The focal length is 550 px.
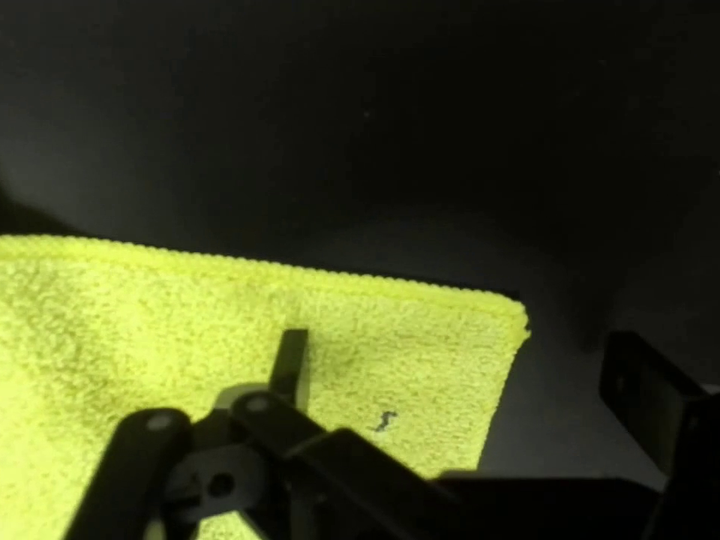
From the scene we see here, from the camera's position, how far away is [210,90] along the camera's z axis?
13.8cm

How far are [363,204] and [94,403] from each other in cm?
9.7

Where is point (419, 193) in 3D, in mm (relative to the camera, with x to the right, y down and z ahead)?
(16, -21, 150)

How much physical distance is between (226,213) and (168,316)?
0.114 feet

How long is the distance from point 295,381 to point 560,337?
86mm

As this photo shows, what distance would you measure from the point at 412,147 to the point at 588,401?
100 millimetres

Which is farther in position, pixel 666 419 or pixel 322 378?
pixel 322 378

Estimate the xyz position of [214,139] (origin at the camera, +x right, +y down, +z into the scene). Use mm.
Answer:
(-38, -34, 143)

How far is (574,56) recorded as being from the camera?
0.14 metres

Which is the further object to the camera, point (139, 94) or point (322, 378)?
point (322, 378)

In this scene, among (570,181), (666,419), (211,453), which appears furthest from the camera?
(570,181)

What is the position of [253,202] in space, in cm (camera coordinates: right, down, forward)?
(-2.9, -1.8, 14.9)

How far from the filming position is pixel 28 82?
136 millimetres

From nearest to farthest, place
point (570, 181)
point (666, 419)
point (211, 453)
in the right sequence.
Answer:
point (211, 453), point (666, 419), point (570, 181)

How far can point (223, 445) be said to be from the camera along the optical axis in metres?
0.11

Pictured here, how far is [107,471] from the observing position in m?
0.09

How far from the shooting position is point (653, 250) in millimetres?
159

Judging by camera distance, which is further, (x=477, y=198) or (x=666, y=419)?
(x=477, y=198)

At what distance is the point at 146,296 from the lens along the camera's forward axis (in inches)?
6.03

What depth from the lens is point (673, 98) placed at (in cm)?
14.4

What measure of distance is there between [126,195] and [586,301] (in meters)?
0.13

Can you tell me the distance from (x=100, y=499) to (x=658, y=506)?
3.31 inches

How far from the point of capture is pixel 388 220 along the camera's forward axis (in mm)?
153
